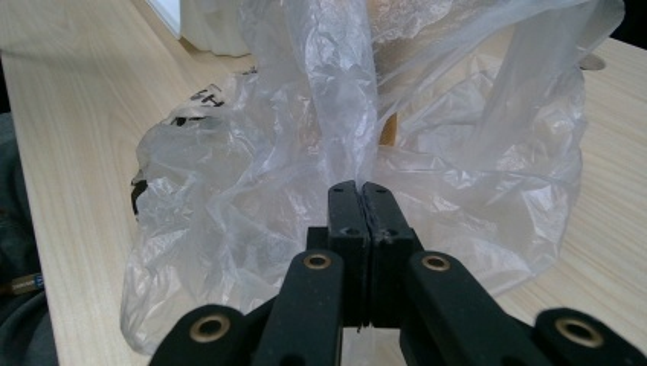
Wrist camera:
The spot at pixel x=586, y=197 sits 9 inches from the camera.
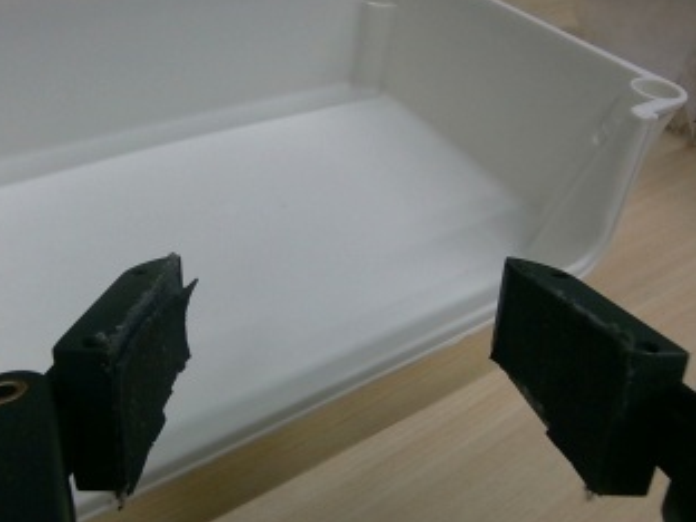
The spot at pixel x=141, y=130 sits 10 inches from the camera.
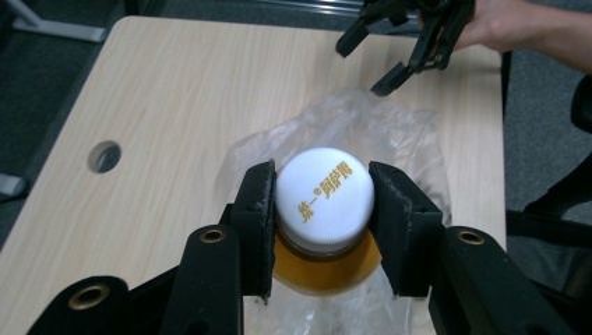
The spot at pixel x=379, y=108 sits 14 inches from the camera.
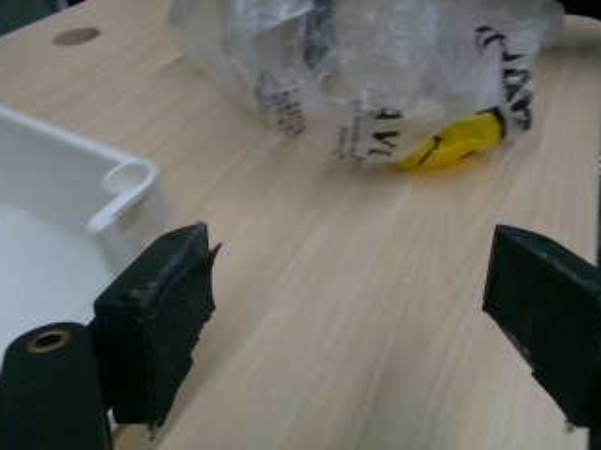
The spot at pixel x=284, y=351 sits 7 inches from the camera.
